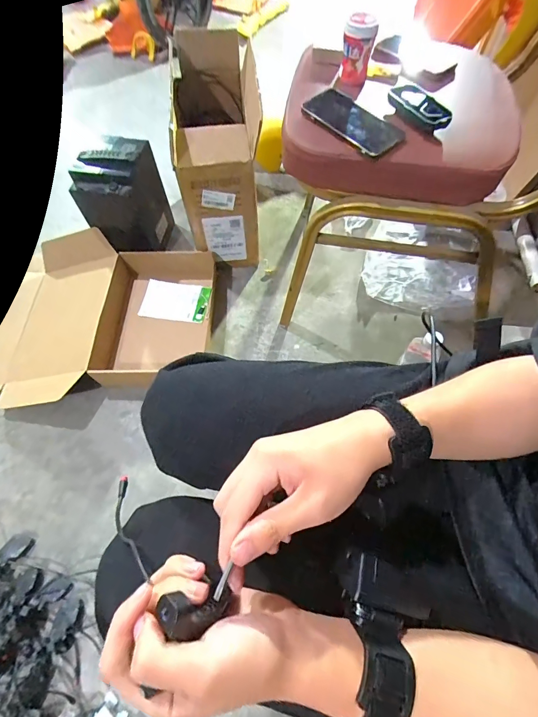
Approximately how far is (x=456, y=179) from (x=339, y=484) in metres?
0.554

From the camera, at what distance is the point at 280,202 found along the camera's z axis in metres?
1.224

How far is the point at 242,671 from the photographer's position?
19.2 cm

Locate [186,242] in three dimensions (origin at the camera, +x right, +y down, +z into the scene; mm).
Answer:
(-261, -367, 1135)

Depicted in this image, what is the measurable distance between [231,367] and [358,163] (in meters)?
0.419

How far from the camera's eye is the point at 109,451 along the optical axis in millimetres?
816

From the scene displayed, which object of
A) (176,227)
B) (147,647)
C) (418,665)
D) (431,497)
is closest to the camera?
(147,647)

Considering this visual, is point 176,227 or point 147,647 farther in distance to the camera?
point 176,227

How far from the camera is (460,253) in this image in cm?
66.9

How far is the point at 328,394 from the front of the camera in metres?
0.331

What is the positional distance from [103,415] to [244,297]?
1.581ft

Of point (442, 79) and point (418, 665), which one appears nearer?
point (418, 665)

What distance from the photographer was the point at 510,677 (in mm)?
241

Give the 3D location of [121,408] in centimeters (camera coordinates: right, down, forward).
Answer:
(-34.8, 11.9, 85.2)

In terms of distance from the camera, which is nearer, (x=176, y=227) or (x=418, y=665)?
(x=418, y=665)

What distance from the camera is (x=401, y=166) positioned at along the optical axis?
562 millimetres

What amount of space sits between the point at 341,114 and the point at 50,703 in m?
1.135

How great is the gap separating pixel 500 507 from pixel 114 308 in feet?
3.073

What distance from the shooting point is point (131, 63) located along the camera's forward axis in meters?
1.536

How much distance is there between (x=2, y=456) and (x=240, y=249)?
0.772 meters

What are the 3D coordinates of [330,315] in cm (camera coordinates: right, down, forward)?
(16.9, -11.8, 99.4)

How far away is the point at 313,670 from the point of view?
0.212 m

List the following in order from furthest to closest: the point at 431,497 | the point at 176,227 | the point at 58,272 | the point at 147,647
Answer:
the point at 176,227 > the point at 58,272 > the point at 431,497 > the point at 147,647
